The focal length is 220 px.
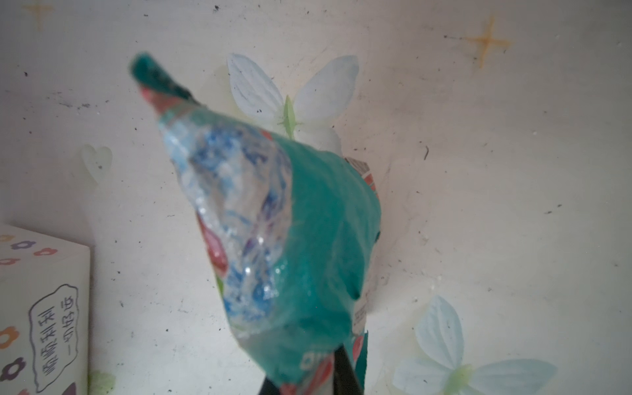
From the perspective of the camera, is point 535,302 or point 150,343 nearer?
point 535,302

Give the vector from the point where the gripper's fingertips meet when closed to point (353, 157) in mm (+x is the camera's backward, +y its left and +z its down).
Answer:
(-80, -36, -89)

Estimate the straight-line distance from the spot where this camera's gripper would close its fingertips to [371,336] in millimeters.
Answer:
118

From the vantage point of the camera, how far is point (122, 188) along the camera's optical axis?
0.207 meters

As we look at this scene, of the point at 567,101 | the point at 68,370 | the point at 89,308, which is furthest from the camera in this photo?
the point at 89,308

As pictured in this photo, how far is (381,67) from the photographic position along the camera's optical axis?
16.5 cm

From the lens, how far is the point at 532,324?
0.553ft

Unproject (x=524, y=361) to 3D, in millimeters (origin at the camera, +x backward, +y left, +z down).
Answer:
(-172, -168, 111)

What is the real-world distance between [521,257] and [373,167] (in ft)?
0.414

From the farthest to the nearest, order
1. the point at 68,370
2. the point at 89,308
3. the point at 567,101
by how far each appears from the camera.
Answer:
the point at 89,308 → the point at 68,370 → the point at 567,101

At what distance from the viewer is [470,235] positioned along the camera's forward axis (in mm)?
168

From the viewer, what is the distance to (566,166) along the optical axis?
0.509 ft

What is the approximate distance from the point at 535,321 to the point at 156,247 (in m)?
0.322

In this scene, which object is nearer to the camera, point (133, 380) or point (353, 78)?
point (353, 78)

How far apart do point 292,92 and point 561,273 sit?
0.782 ft

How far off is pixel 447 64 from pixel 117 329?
36.6 cm

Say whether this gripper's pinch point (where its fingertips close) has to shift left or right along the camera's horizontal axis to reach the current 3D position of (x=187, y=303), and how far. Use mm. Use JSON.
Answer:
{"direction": "left", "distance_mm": 114}

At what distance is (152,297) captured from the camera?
0.699 ft

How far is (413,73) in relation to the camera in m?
0.163

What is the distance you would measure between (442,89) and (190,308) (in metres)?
0.273

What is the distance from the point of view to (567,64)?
5.88 inches

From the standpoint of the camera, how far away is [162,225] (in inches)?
8.04

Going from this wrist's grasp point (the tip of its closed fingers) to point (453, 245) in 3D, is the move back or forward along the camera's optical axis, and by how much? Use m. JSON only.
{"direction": "forward", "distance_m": 0.076}

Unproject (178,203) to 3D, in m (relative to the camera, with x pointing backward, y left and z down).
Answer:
(-0.200, 0.118, -0.005)

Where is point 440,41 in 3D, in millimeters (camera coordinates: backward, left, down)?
(-158, -94, -113)

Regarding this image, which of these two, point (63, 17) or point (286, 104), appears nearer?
point (286, 104)

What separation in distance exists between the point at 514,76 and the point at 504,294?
0.487ft
